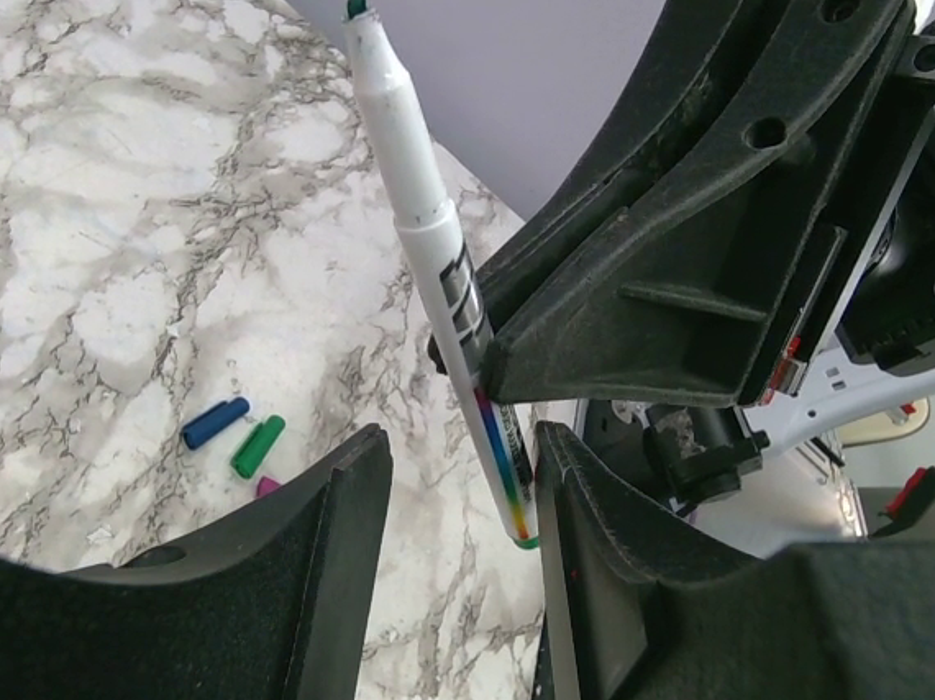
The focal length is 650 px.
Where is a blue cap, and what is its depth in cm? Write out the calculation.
Position in the image: (199, 430)
Edge pixels: (183, 441), (245, 400)
Apparent size = √((245 - 183)² + (441 - 400)²) = 74 px
Actual size ≈ 4.0 cm
Distance = focal length · actual size / apparent size = 650 · 4.0 / 74 = 35.1 cm
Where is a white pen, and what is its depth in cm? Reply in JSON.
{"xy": [389, 105], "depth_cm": 8.3}
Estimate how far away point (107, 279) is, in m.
0.356
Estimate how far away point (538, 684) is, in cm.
42.4
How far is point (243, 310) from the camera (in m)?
0.408
